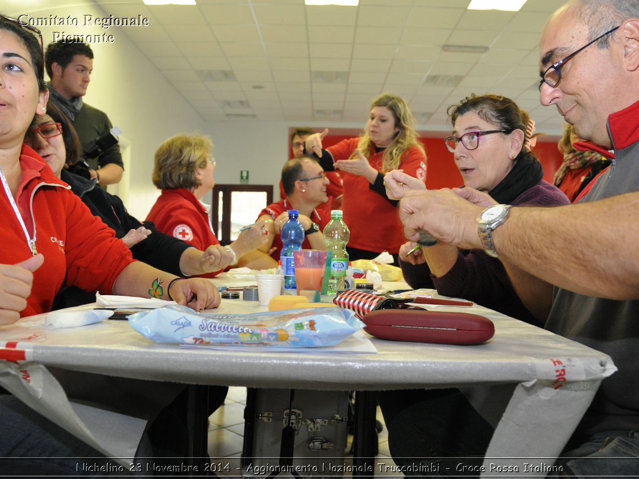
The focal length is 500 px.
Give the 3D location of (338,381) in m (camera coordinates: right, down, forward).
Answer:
(0.02, 0.18, 0.62)

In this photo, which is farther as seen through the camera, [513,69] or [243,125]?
[243,125]

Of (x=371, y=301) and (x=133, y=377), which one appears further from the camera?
(x=371, y=301)

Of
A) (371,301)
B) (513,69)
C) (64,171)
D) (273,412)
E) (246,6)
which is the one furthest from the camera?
(513,69)

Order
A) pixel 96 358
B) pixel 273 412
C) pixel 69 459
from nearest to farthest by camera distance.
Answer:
pixel 96 358, pixel 69 459, pixel 273 412

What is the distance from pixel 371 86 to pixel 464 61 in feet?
5.02

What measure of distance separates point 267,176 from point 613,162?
9359 millimetres

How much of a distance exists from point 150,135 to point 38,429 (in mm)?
6669

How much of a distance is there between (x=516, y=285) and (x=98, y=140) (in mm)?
2512

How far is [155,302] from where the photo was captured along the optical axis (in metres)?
1.04

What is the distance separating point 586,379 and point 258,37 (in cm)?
598

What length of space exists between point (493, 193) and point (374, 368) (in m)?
1.23

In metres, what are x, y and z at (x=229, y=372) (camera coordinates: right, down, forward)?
(-0.11, 0.16, 0.59)

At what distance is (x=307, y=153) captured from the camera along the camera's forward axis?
11.6 feet

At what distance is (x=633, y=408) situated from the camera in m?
0.78

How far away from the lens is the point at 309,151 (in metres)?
3.47

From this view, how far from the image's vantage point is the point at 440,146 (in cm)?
1034

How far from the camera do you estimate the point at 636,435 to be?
75 centimetres

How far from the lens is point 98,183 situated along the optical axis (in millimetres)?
2921

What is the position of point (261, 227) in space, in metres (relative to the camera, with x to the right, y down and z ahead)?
(-0.27, -0.06, 2.35)

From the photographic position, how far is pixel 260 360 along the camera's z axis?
0.59 metres

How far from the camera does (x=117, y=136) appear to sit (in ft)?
9.33

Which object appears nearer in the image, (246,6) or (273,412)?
(273,412)
